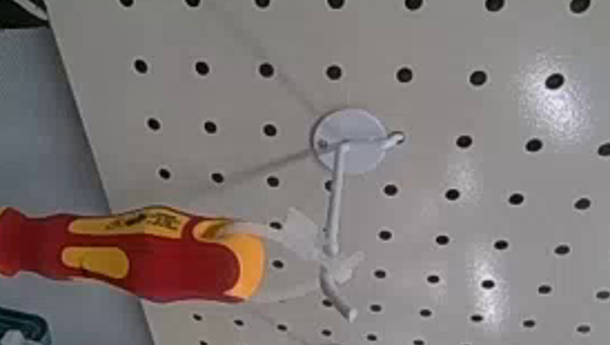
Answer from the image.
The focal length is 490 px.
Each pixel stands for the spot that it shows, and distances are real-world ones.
1. What's the straight distance from the spot at 597,87 over to the spot at 58,154?
0.28 metres
2. Can you tell if the spot at 597,87 is closer to the camera than the spot at 212,172? Answer yes or no.
yes
3. Depth order question: does the spot at 386,81 come after the spot at 292,194 going away from the camera? Answer yes or no.
no
